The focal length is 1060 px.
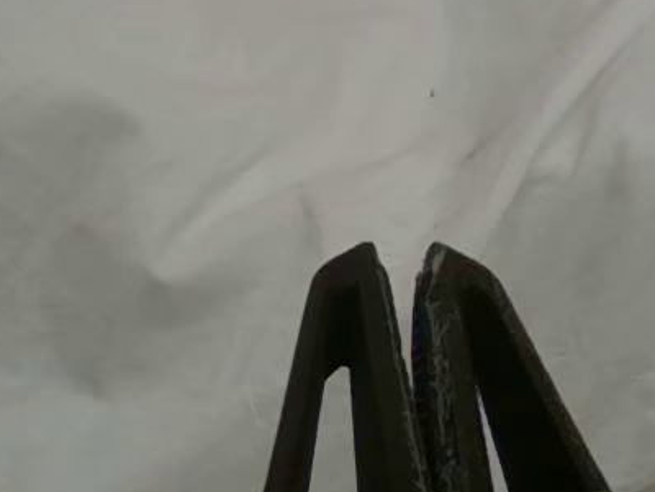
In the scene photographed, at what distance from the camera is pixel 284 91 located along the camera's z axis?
325 millimetres

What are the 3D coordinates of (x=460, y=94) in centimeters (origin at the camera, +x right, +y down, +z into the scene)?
(4.0, -4.5, 32.1)

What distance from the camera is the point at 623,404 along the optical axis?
300mm

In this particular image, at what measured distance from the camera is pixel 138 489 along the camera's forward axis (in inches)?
12.34

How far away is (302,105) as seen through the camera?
1.059 feet

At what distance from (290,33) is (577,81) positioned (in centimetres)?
9.3

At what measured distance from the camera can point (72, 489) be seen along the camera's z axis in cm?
31.6

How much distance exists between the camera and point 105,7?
0.336 m

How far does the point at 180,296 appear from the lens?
0.307 metres

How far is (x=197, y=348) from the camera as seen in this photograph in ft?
1.009

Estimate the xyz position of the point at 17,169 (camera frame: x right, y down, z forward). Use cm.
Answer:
(-9.3, -2.2, 31.8)

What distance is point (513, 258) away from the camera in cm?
28.5

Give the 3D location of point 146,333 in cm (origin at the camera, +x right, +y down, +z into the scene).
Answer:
(-5.3, 2.6, 31.0)
